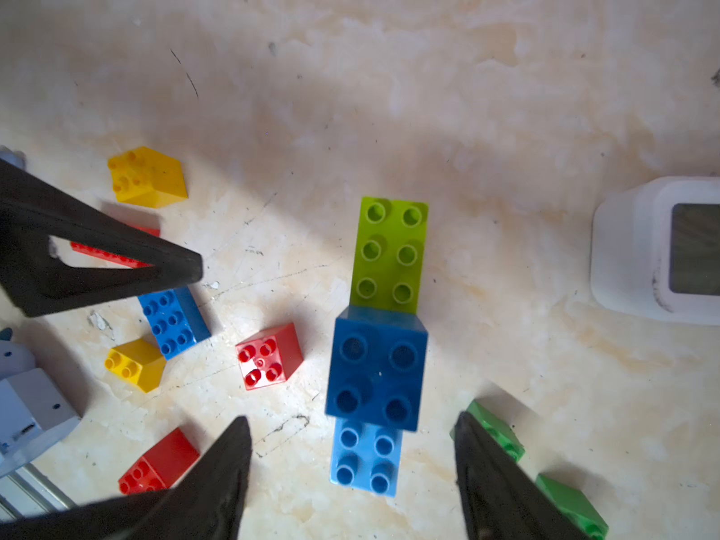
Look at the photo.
Relative to the camera, the spot at (140, 381) is deeper than the spot at (36, 293) by 114 mm.
The actual distance between the spot at (140, 381) and the spot at (36, 293) is close to 141 mm.
The depth of the spot at (261, 308) is 248 mm.
Straight-line distance, the spot at (261, 308) to the spot at (461, 101): 215 mm.
The straight-line distance between the spot at (276, 153) and the spot at (212, 119) is 64 mm.
The distance between the camera and the spot at (276, 153) comes out to 241 mm.
The estimated depth of the spot at (456, 359) from the camera is 233 mm.
